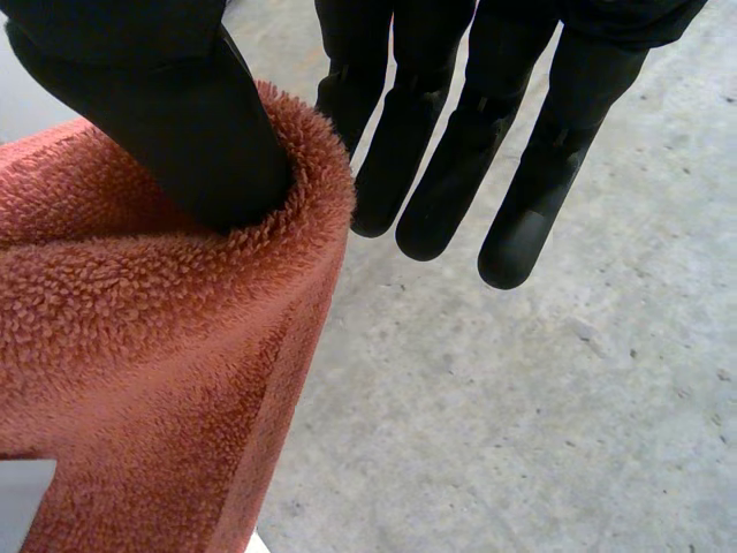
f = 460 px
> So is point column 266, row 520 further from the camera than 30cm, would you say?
Yes
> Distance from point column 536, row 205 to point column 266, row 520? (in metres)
Approximately 0.728m
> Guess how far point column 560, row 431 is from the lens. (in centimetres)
Approximately 62.8cm
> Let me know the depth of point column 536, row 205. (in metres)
Approximately 0.122m
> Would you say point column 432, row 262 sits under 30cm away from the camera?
No
